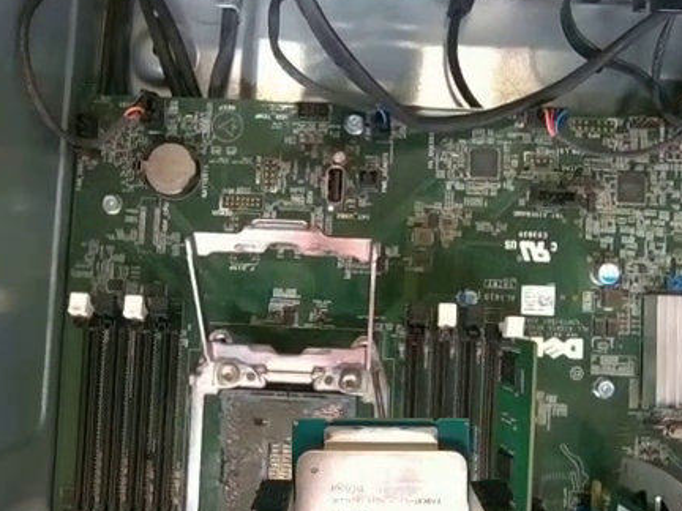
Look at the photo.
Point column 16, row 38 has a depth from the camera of 21 centimeters.
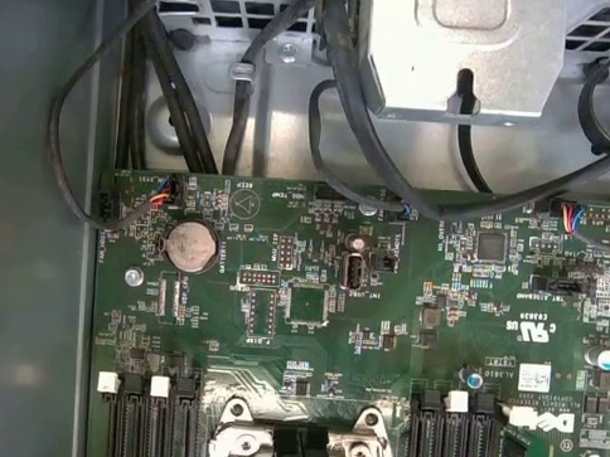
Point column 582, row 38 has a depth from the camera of 21 centimeters.
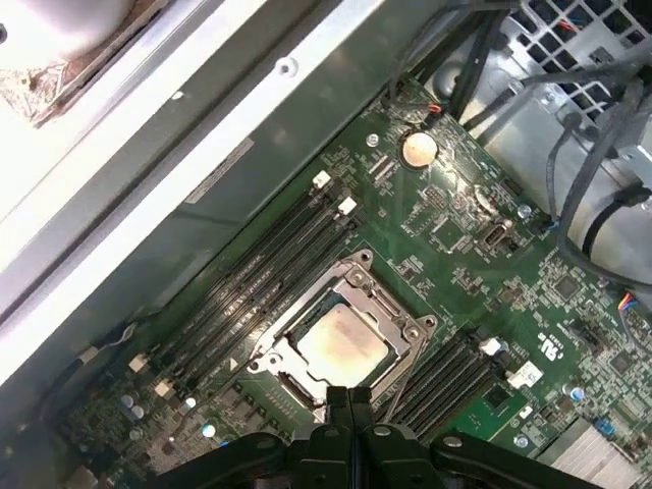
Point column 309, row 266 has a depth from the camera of 24 centimeters.
